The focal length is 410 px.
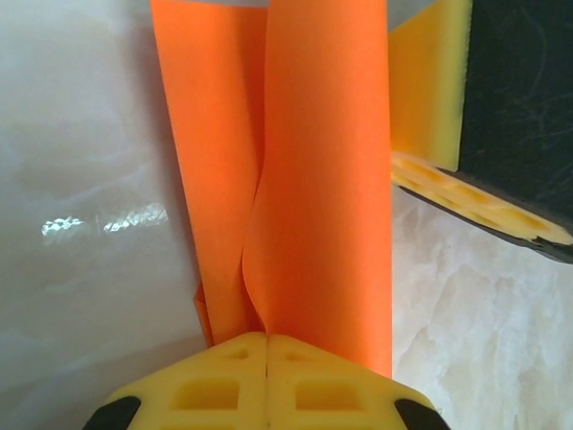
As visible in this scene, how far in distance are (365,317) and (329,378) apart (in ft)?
0.05

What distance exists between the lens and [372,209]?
0.254 feet

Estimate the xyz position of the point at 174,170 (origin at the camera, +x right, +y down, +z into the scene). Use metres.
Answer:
(-0.023, -0.009, 0.084)

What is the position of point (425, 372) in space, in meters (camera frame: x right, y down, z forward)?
(0.047, 0.054, 0.144)

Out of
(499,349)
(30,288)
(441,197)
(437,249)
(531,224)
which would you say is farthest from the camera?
(499,349)

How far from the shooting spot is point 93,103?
0.242ft

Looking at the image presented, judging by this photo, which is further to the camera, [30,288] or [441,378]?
[441,378]

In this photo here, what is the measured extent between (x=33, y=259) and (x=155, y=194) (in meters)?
0.03

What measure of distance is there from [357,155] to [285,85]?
0.02m

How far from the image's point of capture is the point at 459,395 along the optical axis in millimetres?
159

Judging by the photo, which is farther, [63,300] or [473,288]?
[473,288]

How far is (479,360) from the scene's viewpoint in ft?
0.55

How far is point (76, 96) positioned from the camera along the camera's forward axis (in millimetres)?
72

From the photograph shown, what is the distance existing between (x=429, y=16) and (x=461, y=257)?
104 millimetres

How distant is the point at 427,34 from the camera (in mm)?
80

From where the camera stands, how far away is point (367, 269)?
0.263 feet

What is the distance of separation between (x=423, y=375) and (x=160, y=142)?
117 mm

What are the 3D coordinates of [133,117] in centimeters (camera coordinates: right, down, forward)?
(-3.0, -1.9, 7.8)

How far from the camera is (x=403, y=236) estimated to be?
135 mm

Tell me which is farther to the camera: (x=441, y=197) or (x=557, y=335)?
(x=557, y=335)

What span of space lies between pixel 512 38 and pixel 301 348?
6.8cm

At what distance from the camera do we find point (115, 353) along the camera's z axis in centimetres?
7.7

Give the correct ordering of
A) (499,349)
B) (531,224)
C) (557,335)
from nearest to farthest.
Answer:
1. (531,224)
2. (499,349)
3. (557,335)
